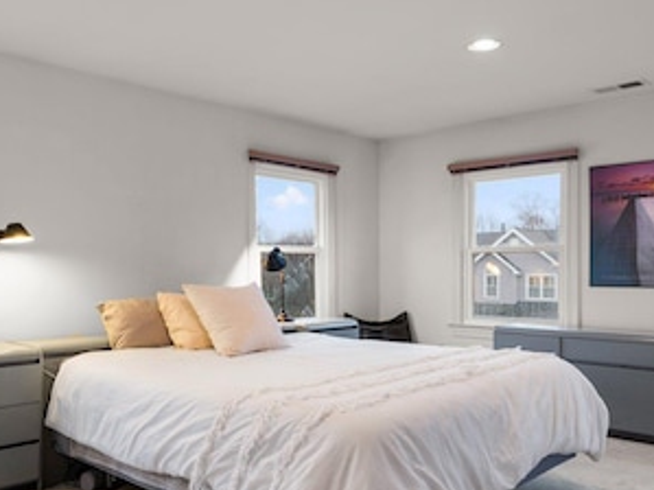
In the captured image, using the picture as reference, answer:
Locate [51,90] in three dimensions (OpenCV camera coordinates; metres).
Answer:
(-1.73, -0.96, 3.87)

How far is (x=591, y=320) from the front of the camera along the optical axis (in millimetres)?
5286

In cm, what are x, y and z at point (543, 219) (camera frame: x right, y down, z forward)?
(176, -20, 561)

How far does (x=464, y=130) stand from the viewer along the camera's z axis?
5.96m

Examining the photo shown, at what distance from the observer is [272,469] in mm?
2130

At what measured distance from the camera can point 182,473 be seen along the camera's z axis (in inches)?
96.2

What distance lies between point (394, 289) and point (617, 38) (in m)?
3.09

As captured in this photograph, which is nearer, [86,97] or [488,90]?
[86,97]

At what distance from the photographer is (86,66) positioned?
155 inches

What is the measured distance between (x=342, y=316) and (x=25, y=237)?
324 centimetres

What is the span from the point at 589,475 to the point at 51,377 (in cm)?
307

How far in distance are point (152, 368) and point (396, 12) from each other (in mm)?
2162

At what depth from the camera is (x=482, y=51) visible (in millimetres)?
4013

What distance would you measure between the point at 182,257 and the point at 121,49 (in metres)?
1.55

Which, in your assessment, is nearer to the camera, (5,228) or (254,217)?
(5,228)

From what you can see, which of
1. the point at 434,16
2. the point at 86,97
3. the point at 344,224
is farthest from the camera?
the point at 344,224

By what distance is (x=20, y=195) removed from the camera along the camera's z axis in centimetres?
367

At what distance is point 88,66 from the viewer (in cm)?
394

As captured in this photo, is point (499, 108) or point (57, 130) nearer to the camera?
point (57, 130)

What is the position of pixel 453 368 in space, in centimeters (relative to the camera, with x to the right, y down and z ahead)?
(56, 57, 302)

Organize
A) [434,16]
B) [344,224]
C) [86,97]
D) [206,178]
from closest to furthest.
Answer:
[434,16] < [86,97] < [206,178] < [344,224]

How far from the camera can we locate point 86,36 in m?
3.45

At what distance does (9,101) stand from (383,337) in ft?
12.2
